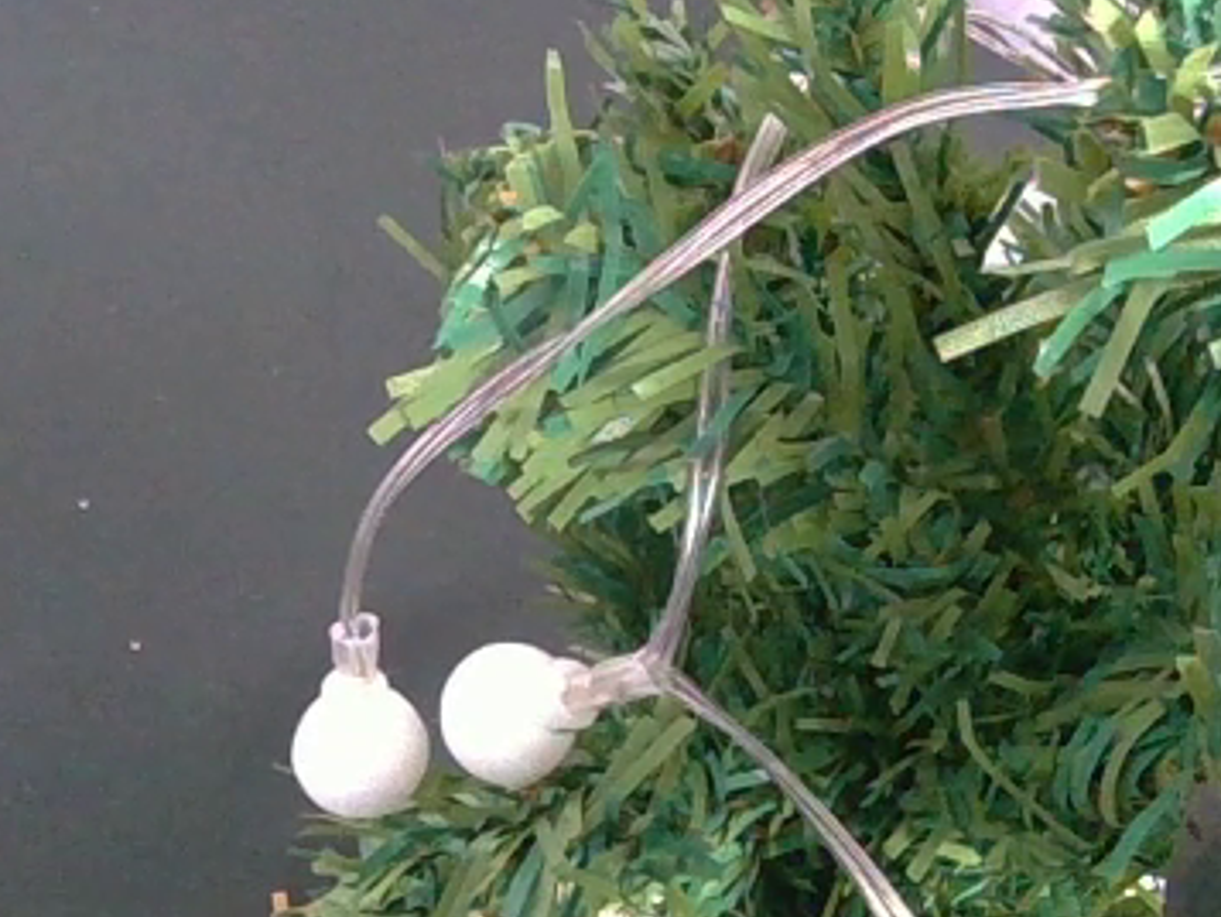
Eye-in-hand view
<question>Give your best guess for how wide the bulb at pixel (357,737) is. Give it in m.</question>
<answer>About 0.015 m</answer>
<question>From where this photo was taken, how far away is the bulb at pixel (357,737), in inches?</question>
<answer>About 5.9 in</answer>
